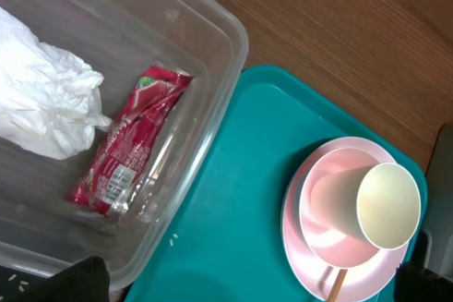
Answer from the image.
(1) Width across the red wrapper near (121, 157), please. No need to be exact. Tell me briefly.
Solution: Just about 36 mm.
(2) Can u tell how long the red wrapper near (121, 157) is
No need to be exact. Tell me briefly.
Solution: Roughly 132 mm.
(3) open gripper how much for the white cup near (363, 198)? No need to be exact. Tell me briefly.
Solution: Looks like 95 mm.
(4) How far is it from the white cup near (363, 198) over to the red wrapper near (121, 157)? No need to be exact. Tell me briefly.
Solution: It's about 204 mm.
